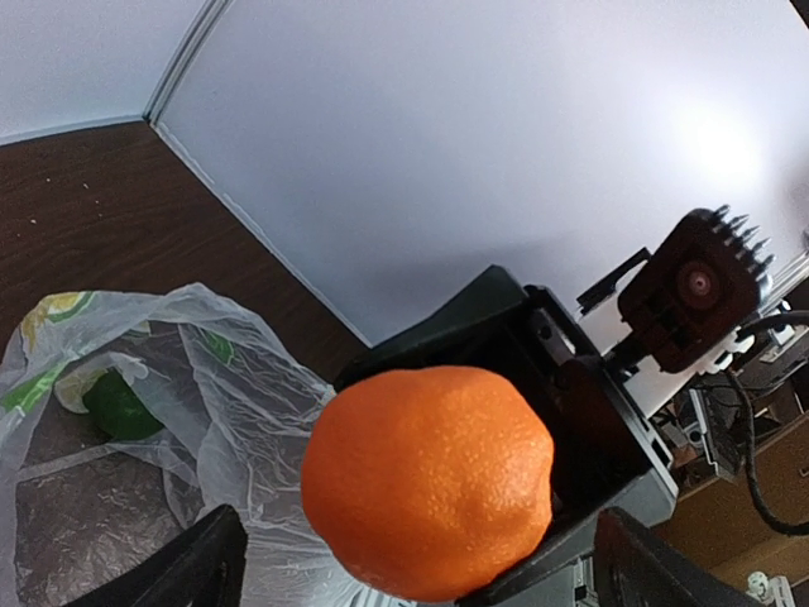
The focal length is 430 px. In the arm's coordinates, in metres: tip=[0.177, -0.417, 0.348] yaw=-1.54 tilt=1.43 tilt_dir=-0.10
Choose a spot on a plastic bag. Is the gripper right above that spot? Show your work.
Plastic bag: pixel (209, 369)
Going straight down, the gripper lands at: (419, 536)
Gap right in the image ≈ -0.050 m
Gap up in the image ≈ 0.160 m
Image right, in the arm's axes = (cos(yaw), sin(yaw)) = (cos(-1.54), sin(-1.54)) = (0.031, -1.000)
Image up, in the arm's axes = (-sin(yaw), cos(yaw)) = (1.000, 0.031)
Move = gap right × image right + gap up × image up = -0.050 × (0.031, -1.000) + 0.160 × (1.000, 0.031) = (0.158, 0.055) m
Target = tip + move = (0.177, -0.417) + (0.158, 0.055) = (0.335, -0.362) m
Distance to move = √(0.158² + 0.055²) = 0.167 m
Lined up (within 0.02 m)? 0.167 ≥ 0.02, so no
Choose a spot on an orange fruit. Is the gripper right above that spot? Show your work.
Orange fruit: pixel (425, 471)
Going straight down, the gripper lands at: (419, 536)
Gap right in the image ≈ -0.012 m
Gap up in the image ≈ 0.007 m
Image right, in the arm's axes = (cos(yaw), sin(yaw)) = (cos(-1.54), sin(-1.54)) = (0.031, -1.000)
Image up, in the arm's axes = (-sin(yaw), cos(yaw)) = (1.000, 0.031)
Move = gap right × image right + gap up × image up = -0.012 × (0.031, -1.000) + 0.007 × (1.000, 0.031) = (0.007, 0.012) m
Target = tip + move = (0.177, -0.417) + (0.007, 0.012) = (0.184, -0.405) m
Distance to move = √(0.007² + 0.012²) = 0.014 m
Lined up (within 0.02 m)? 0.014 < 0.02, so yes
